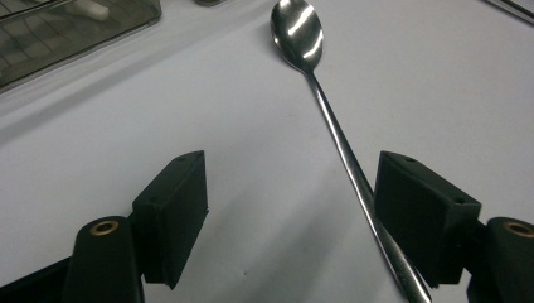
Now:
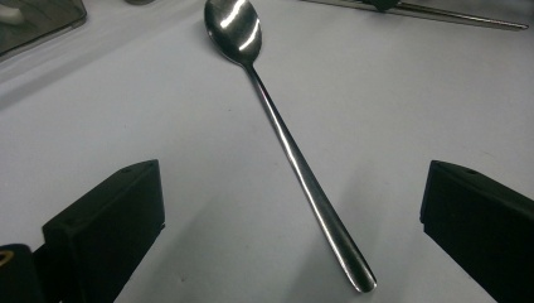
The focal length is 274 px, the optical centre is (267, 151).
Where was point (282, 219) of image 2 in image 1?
[339, 226]
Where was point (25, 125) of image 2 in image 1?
[109, 114]
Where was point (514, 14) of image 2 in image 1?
out of view
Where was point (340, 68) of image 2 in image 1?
[399, 82]
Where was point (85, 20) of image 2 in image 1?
[158, 19]
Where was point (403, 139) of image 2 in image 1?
[461, 159]
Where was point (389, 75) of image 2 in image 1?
[449, 92]
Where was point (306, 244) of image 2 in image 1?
[362, 254]
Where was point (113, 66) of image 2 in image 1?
[184, 64]
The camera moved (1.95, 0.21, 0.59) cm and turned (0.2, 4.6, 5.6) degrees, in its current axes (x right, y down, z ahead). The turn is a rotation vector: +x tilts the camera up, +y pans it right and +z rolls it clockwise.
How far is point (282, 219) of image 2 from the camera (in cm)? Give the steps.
Same point in image 1: (339, 226)
Lens distortion: small
Without the rotation = (339, 226) rotated by (-0.2, -4.6, -5.6) degrees = (323, 219)
Shift in x = 323 - 282 = 41 px
Pixels from centre = 323 - 267 = 56 px
Depth = (focal length * move right - pixels from centre * move ahead) / shift = (274 * 1.95 - 56 * 0.59) / 41 = (534.3 - 33.04) / 41 = 501.26 / 41 = 12.2 cm
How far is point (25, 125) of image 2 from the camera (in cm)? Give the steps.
Same point in image 1: (109, 114)
Lens distortion: small
Without the rotation = (109, 114) rotated by (-0.2, -4.6, -5.6) degrees = (75, 131)
Shift in x = 75 - 25 = 50 px
Pixels from centre = 75 - 267 = -192 px
Depth = (focal length * move right - pixels from centre * move ahead) / shift = (274 * 1.95 - (-192) * 0.59) / 50 = (534.3 - (-113.28)) / 50 = 647.58 / 50 = 13.0 cm
